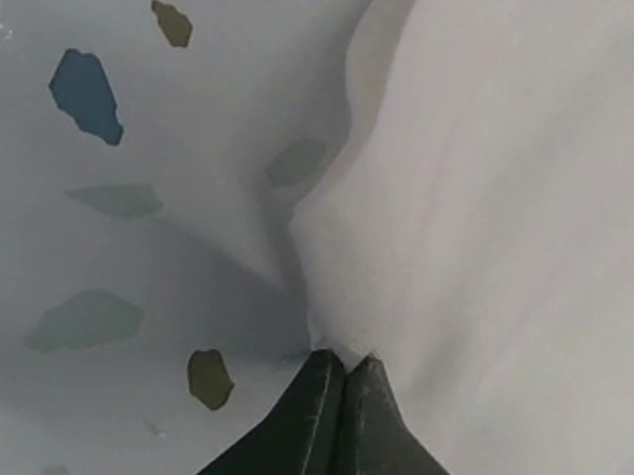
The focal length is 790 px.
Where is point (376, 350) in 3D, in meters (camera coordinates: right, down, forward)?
(0.012, 0.023, 0.158)

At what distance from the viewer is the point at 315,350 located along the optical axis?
156 mm

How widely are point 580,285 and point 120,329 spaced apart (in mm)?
91

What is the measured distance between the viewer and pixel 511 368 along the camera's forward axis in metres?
0.167

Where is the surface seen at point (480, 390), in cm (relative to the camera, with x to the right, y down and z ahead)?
(3.5, 3.3, 16.8)

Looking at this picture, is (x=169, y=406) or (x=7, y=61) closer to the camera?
(x=7, y=61)

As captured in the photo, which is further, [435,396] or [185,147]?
[435,396]

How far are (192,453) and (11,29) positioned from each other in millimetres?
86

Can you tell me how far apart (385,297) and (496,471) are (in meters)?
0.056

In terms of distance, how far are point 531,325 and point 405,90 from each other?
0.059 metres

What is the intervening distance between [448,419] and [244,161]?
2.88 inches

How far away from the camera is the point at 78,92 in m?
0.129

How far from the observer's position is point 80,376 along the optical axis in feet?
0.489

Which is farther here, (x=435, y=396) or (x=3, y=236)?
(x=435, y=396)

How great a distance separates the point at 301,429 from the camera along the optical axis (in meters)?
0.102

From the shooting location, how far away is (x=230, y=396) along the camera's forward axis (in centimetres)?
15.7

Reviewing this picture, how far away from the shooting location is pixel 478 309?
0.522ft

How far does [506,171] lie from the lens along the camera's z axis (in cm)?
14.8

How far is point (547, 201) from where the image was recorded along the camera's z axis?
0.152m

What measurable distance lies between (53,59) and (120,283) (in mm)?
40

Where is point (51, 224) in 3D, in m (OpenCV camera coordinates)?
(-0.044, -0.002, 0.137)
